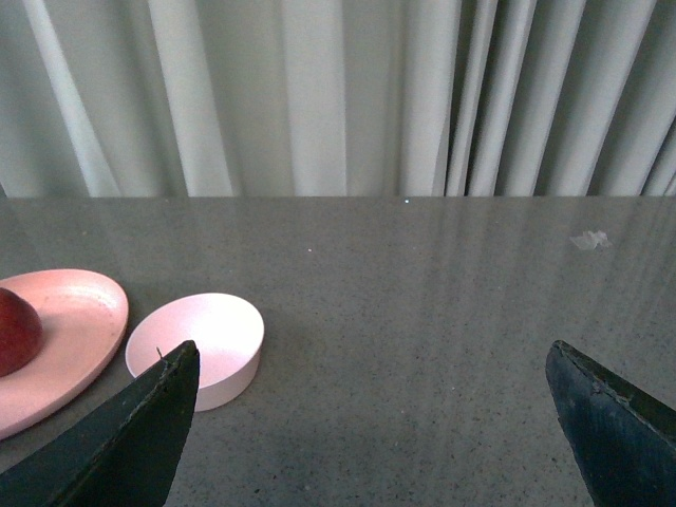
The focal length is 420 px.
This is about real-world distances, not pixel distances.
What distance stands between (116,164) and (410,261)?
1.679 feet

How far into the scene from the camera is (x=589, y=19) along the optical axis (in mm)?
563

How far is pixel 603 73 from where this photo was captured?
0.588 m

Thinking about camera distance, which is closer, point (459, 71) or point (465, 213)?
point (459, 71)

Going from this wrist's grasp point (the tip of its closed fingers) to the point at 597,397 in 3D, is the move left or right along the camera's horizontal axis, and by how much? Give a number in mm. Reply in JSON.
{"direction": "right", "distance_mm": 43}

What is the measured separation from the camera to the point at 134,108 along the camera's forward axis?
660mm

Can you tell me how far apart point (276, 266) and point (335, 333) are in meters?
0.149

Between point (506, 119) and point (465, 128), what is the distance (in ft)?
0.195

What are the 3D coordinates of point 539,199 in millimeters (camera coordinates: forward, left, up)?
(728, -349, 103)

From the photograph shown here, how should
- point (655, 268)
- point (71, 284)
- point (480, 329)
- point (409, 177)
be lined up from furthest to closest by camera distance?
point (409, 177) → point (655, 268) → point (71, 284) → point (480, 329)

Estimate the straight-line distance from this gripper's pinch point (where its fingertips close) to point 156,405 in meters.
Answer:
0.048

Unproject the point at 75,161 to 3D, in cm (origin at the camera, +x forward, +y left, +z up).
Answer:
(71.8, 45.2, 16.8)

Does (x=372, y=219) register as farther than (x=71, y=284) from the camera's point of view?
Yes

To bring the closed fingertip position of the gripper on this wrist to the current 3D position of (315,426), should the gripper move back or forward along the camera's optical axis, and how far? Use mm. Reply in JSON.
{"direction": "forward", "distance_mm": 247}

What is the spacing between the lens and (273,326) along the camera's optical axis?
1.476 ft

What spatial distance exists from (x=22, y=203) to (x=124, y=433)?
0.832 metres

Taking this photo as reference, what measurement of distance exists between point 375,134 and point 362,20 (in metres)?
0.163

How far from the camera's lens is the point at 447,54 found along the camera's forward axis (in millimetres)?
561

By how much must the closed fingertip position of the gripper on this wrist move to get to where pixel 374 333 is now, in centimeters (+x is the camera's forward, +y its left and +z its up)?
(34.1, -3.0, -5.6)

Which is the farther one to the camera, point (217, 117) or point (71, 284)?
point (217, 117)

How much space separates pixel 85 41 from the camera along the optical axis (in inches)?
23.11

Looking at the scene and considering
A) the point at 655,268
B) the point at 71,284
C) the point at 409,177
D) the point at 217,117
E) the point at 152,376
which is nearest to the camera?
the point at 152,376

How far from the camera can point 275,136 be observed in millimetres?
687

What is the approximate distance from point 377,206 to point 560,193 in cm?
31.5

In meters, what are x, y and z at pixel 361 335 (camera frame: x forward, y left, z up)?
(0.440, -0.024, -0.080)

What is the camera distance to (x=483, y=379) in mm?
389

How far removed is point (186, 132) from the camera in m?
0.665
